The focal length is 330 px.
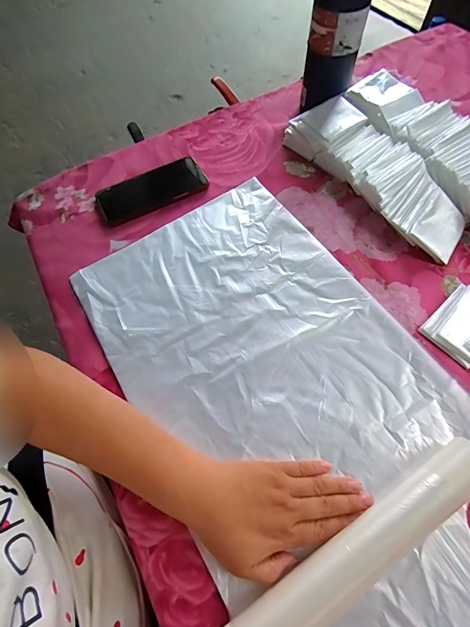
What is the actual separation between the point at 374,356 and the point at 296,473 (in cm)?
15.2

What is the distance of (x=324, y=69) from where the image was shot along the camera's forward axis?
49.8 cm

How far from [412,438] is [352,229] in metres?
0.27

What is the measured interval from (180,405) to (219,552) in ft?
0.45

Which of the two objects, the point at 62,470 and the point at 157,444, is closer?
the point at 157,444

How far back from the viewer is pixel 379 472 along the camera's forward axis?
31.3 centimetres

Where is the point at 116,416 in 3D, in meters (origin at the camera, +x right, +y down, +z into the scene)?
(-0.102, 0.088, 0.281)

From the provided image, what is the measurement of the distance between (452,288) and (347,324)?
14.2 cm

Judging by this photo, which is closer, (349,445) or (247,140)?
(349,445)

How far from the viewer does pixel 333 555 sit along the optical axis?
0.27m

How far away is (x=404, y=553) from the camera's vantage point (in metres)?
0.26

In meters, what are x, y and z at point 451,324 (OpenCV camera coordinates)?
(0.243, 0.012, 0.368)

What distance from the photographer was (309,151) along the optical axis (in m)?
0.50

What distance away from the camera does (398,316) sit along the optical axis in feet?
1.27

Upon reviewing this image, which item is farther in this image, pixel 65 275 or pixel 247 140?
pixel 247 140

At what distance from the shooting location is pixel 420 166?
0.43 metres

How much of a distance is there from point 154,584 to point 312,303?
1.057 feet

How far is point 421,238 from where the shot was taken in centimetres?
41.1

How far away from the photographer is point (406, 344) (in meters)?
0.37

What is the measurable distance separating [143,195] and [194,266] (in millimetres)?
165

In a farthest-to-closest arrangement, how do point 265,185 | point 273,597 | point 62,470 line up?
point 265,185 → point 62,470 → point 273,597

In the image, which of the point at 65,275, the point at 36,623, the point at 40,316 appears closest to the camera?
the point at 36,623

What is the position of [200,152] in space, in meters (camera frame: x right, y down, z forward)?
(-0.057, -0.266, 0.538)
